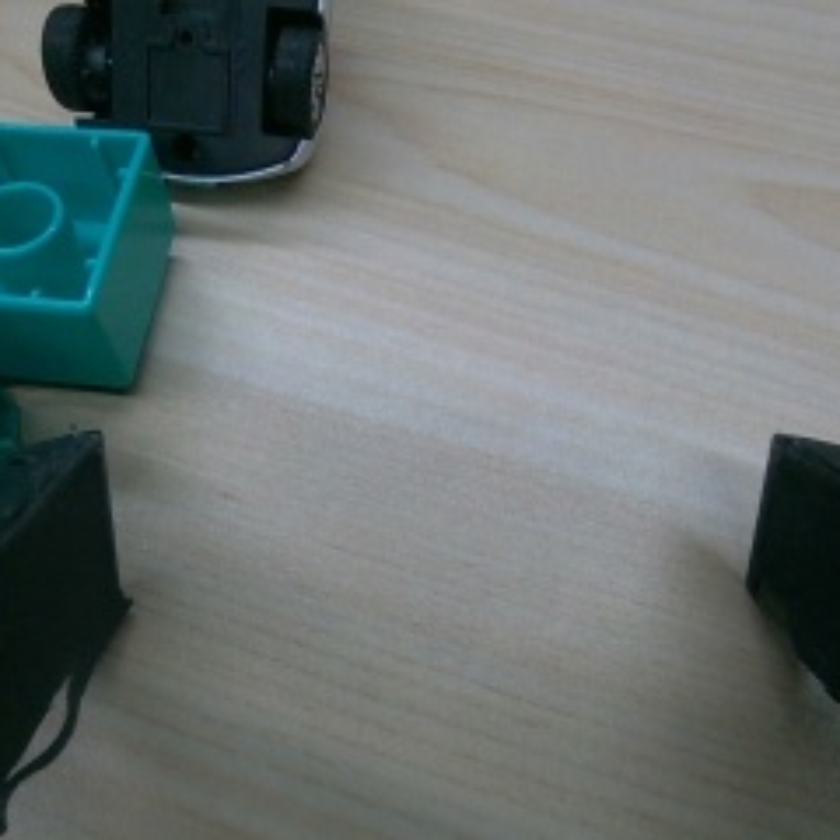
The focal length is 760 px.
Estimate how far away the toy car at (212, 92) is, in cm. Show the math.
Physical span ≈ 4.5 cm
Endpoints: (50, 92), (327, 92)
Span in pixels = 327 - 50 = 277 px
Distance = focal length · physical span / span in pixels = 760 · 4.5 / 277 = 12.3 cm
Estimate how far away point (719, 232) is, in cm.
13.0
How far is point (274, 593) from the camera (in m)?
0.101
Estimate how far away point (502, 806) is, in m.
0.088
